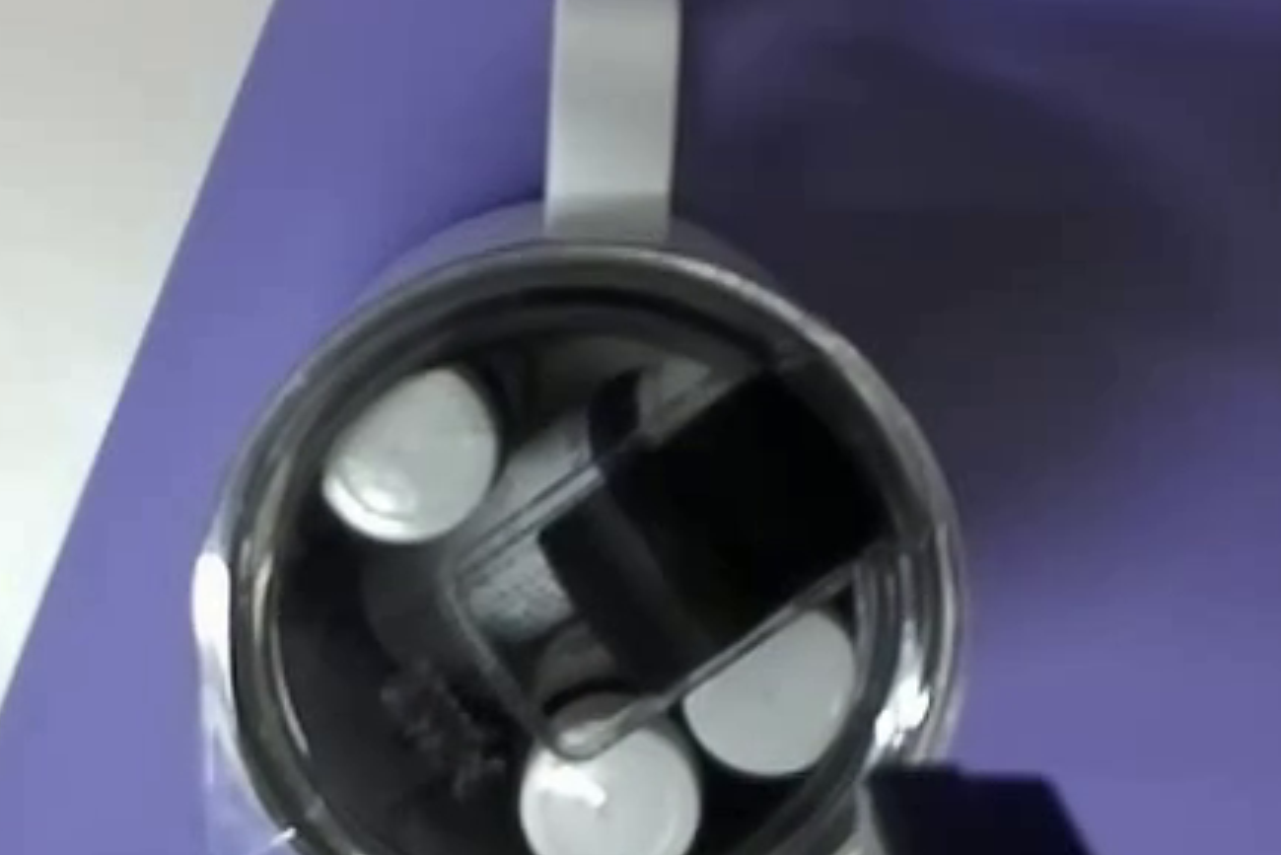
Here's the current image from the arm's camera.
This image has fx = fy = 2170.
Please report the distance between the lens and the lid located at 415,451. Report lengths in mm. 243 millimeters, roughly.
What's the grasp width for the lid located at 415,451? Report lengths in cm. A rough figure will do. Close to 2 centimeters.
